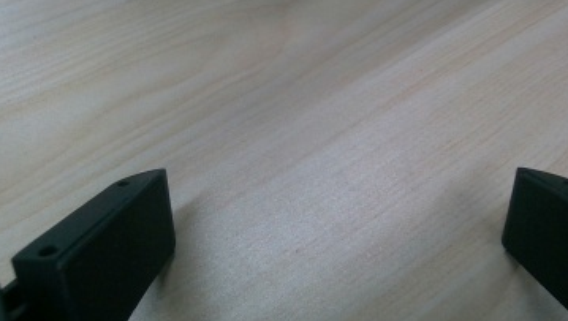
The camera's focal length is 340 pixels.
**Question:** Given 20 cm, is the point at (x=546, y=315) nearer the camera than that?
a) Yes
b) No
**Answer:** a

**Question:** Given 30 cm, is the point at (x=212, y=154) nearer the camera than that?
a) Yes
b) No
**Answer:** a

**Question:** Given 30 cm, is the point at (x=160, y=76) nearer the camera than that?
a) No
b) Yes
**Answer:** b

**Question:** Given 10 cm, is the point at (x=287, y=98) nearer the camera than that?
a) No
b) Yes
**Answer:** a

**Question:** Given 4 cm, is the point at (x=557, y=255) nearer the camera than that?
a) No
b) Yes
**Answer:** a

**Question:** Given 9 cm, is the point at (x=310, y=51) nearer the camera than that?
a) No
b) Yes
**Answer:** a

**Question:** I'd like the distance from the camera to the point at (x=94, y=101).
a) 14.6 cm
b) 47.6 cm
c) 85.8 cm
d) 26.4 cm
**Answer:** a

